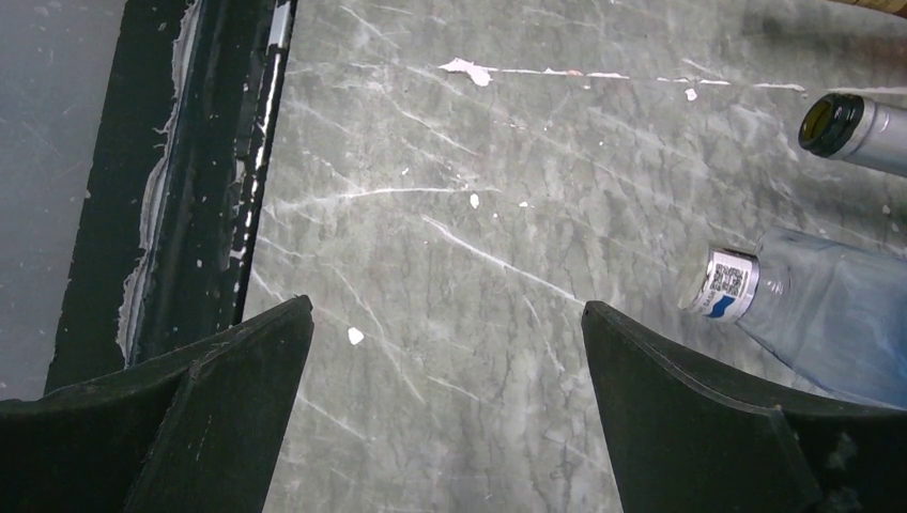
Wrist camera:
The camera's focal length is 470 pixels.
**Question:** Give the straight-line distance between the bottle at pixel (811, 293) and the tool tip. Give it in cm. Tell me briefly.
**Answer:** Around 14.5 centimeters to the bottle at pixel (811, 293).

